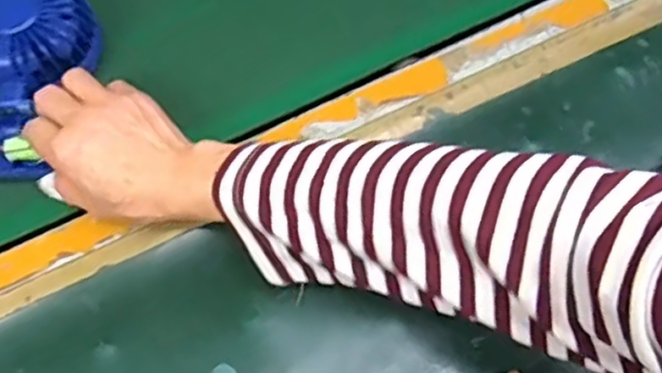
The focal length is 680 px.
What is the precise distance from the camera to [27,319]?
0.429m

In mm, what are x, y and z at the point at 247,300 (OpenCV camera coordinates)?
(-51, 72, 423)

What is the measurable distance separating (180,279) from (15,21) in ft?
0.660

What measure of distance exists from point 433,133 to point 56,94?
243mm

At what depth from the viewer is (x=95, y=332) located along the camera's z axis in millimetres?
426

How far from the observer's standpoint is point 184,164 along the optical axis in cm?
40.8

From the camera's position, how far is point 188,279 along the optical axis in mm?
430

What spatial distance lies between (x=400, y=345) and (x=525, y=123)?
0.590ft

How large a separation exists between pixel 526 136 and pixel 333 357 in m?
0.201

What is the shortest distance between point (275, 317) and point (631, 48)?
0.321 meters

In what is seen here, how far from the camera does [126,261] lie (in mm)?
438

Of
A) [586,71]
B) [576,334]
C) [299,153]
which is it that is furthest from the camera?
[586,71]

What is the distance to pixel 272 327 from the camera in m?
0.418

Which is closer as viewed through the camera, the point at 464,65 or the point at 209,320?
the point at 209,320

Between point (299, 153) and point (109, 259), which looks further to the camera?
point (109, 259)

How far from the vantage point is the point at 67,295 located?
43.4cm

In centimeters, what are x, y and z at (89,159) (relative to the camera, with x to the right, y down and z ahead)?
(-13.7, -1.4, 40.9)

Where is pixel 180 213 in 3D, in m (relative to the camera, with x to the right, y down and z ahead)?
(-0.087, 0.017, 0.407)

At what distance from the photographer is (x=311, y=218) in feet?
1.173

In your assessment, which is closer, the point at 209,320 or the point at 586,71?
the point at 209,320

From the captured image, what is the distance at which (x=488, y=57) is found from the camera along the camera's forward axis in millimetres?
492

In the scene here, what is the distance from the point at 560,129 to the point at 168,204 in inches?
10.48

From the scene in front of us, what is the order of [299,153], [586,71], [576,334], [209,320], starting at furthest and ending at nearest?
[586,71]
[209,320]
[299,153]
[576,334]
